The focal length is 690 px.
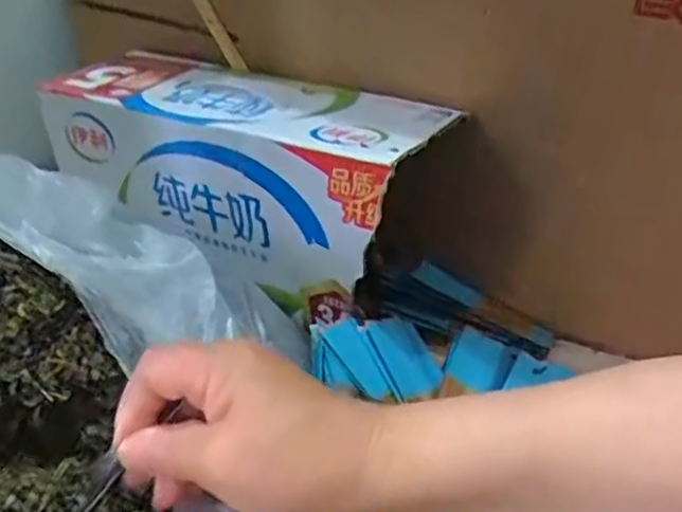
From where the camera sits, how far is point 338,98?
528mm

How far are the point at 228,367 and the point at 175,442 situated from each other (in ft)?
0.133

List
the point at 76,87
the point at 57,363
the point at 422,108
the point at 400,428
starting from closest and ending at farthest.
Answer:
1. the point at 400,428
2. the point at 57,363
3. the point at 422,108
4. the point at 76,87

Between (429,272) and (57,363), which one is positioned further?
(429,272)

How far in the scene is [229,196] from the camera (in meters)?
0.528

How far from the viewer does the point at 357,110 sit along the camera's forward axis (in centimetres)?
50.6

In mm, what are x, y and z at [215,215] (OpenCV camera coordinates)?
(-100, -32, 549)

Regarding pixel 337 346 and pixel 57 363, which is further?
pixel 337 346

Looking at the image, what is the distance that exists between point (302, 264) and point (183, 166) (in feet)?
0.402

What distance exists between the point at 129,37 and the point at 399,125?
33.3cm

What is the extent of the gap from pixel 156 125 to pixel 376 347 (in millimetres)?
241

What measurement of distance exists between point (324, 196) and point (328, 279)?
0.240ft

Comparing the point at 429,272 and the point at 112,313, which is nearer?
the point at 112,313

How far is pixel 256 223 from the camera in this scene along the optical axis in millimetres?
528

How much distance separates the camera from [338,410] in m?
0.268

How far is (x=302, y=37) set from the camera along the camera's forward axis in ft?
2.016

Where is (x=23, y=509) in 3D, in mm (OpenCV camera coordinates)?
(-132, 106, 289)

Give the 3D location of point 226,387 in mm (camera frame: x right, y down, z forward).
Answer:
(-44, 51, 266)

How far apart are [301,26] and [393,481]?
44.7 cm

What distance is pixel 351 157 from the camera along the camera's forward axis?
0.434 metres

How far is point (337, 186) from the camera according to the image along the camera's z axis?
45.7 cm

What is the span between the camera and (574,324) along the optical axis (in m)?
0.669

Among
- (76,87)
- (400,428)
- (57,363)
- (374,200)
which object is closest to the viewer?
(400,428)
